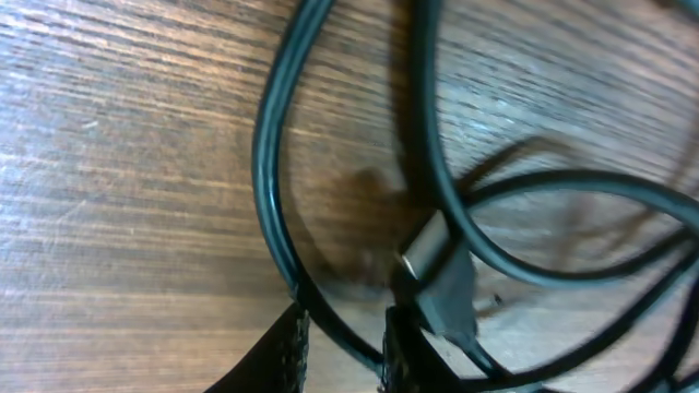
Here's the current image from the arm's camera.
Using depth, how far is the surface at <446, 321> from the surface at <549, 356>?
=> approximately 9.6 centimeters
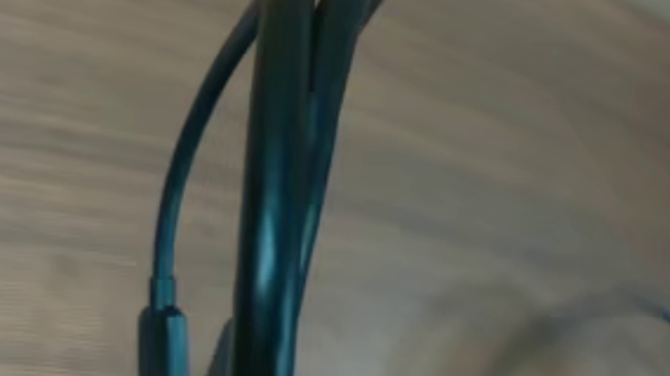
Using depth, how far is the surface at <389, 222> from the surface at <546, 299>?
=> approximately 12.8 centimeters
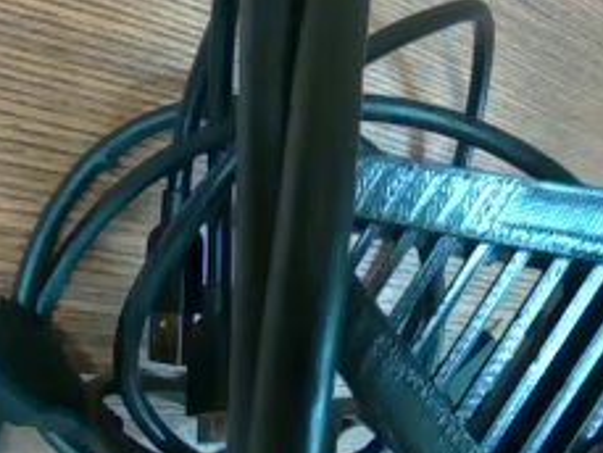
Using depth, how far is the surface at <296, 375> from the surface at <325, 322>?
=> approximately 0.5 centimeters
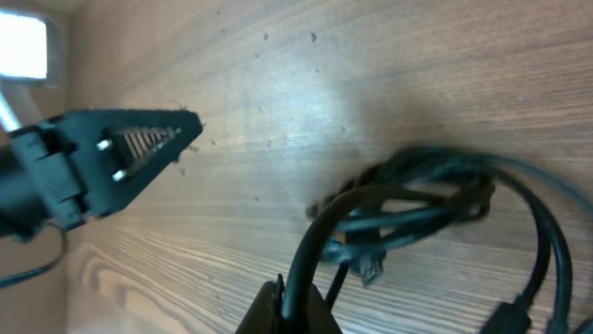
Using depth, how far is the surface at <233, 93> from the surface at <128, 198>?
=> approximately 24.1 centimeters
